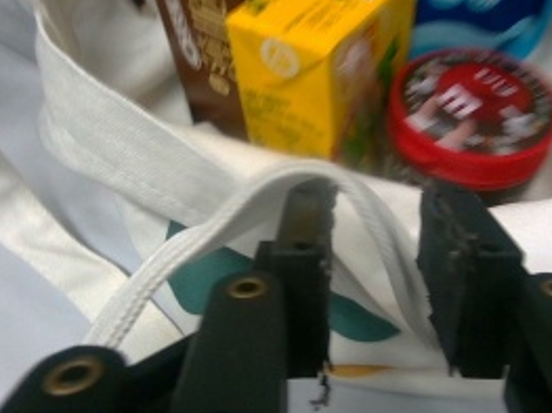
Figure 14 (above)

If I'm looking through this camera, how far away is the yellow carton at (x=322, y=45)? Approximately 0.135m.
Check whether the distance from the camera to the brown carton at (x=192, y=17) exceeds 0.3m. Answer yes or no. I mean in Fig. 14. No.
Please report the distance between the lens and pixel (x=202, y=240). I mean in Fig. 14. Approximately 0.119m.
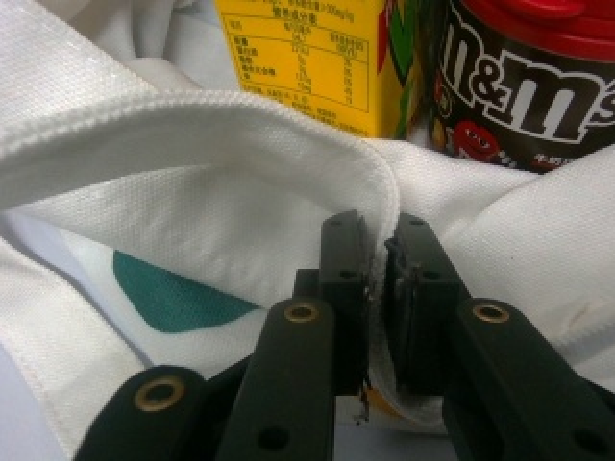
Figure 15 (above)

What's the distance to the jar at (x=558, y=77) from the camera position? Approximately 0.087m.
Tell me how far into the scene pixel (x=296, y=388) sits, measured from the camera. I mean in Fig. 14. Approximately 0.182m.
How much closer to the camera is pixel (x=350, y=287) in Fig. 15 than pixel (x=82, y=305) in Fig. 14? 0.142m.
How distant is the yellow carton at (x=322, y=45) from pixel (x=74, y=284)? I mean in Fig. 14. Approximately 0.157m.
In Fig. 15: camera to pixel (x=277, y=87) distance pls Approximately 0.114m.
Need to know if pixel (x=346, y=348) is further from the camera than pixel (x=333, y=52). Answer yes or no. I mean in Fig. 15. No.
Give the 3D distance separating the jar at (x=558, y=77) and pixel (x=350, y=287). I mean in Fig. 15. Approximately 0.066m.
